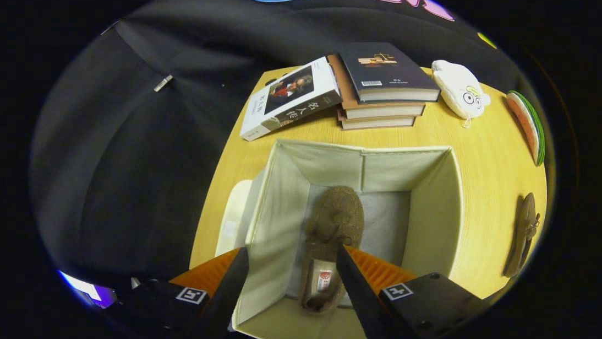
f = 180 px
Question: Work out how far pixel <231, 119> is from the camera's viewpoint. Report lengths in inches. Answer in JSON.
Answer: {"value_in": 29.7}

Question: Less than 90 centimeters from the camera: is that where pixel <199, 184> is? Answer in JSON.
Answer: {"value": true}

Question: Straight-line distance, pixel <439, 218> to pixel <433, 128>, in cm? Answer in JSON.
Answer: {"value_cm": 28.3}

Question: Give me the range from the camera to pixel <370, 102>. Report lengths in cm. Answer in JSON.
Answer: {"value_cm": 29.2}

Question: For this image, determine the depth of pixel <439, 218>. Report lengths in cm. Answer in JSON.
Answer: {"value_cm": 14.6}

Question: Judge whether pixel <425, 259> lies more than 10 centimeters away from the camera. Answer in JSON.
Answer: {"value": true}

